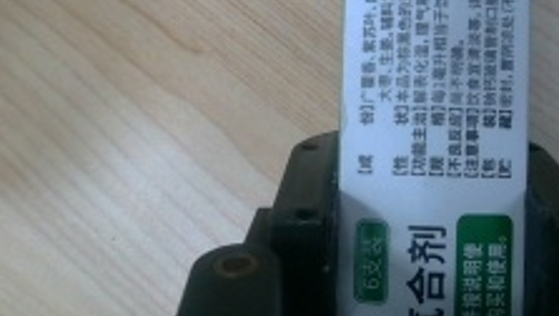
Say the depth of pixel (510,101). approximately 8.1 cm
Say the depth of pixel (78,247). approximately 19.8 cm
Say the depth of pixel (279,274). approximately 7.3 cm
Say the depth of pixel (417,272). approximately 8.1 cm
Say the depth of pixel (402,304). approximately 8.1 cm
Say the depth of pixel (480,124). approximately 8.1 cm
